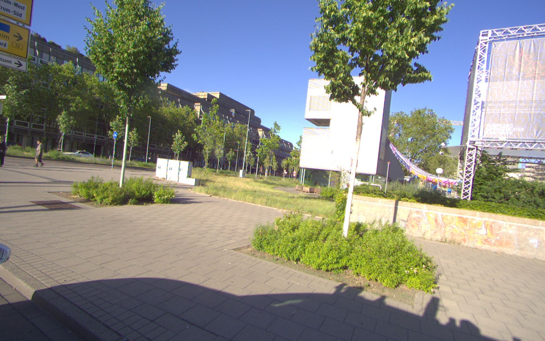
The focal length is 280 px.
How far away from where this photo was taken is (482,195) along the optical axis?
1401cm

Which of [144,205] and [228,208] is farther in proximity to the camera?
[228,208]

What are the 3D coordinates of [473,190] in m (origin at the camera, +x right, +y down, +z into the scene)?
(10.02, 0.62, 14.10)

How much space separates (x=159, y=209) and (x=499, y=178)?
15236 mm

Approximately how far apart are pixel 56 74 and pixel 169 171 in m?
46.1

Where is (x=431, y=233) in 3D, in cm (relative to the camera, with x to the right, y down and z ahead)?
(441, 149, 786)

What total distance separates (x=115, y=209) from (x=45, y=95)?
2102 inches

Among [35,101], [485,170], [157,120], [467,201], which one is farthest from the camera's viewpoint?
[157,120]

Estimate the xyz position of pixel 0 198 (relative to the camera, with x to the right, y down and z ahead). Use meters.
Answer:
(-6.84, 0.48, 7.01)

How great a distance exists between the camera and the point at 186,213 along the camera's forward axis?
7.43 metres

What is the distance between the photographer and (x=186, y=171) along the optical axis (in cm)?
1878

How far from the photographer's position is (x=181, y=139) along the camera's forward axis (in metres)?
42.0

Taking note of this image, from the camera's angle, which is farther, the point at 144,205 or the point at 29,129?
the point at 29,129

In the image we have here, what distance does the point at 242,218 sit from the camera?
7.77 metres

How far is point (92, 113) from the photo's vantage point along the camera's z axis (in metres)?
57.8

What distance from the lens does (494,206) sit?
11.5 metres

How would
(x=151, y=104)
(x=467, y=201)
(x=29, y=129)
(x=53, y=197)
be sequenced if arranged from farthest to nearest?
(x=29, y=129) > (x=467, y=201) > (x=151, y=104) > (x=53, y=197)

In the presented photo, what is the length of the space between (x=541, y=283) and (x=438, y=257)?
159 centimetres

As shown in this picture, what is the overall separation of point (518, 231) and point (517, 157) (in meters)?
12.3

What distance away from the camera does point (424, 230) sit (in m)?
7.92

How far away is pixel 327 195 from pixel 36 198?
19.7m

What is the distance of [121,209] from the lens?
708 centimetres

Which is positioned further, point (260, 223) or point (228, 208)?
point (228, 208)
